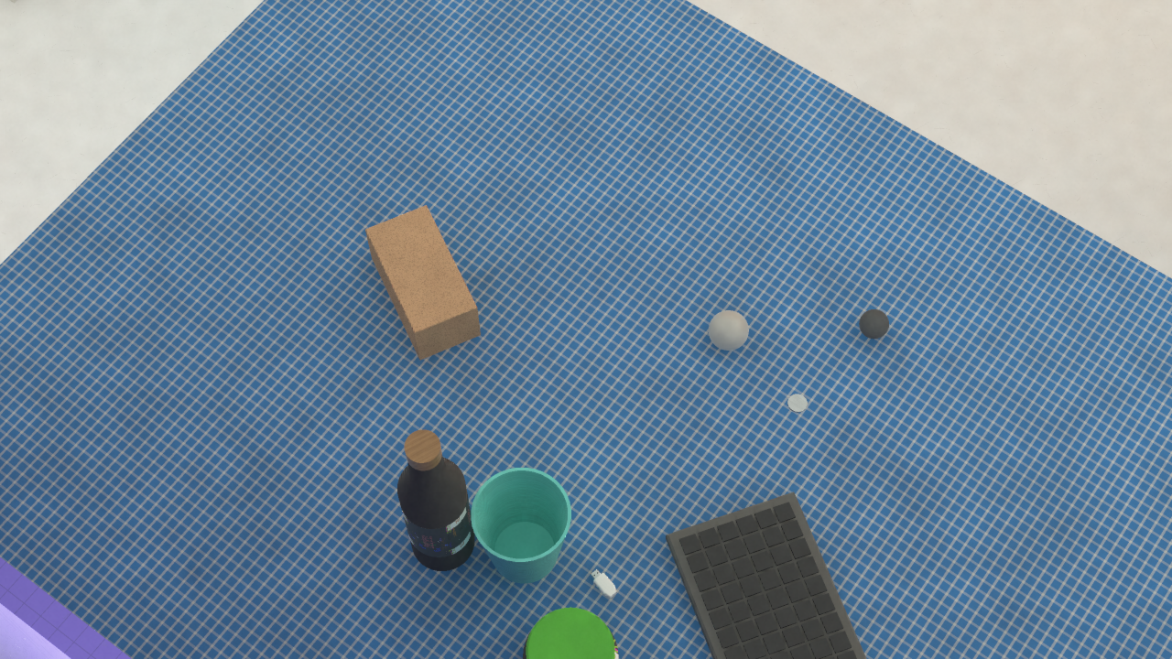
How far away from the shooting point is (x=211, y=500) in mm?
1655

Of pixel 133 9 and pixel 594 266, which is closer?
pixel 594 266

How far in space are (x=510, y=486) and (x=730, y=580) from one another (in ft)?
0.73

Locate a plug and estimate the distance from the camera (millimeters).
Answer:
(603, 584), 1609 millimeters

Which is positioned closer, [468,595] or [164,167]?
[468,595]

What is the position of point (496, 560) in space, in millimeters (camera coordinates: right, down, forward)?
(-80, 207, 1548)

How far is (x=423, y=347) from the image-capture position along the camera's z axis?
5.577 feet

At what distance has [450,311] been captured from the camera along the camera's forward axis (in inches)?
66.02

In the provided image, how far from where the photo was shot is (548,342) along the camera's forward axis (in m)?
1.73

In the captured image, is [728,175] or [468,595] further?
[728,175]

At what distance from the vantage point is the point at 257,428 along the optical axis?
5.540 feet

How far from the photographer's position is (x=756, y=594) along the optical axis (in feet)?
5.24

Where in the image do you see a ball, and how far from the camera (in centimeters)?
(728, 330), 169.4 centimeters

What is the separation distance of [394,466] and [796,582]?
0.40 m

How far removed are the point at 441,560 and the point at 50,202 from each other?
1.40m

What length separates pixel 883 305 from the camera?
5.737 ft

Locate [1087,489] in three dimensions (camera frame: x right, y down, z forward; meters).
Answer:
(0.480, 0.153, 1.660)

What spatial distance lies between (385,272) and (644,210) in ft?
0.93

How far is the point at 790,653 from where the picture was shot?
61.94 inches
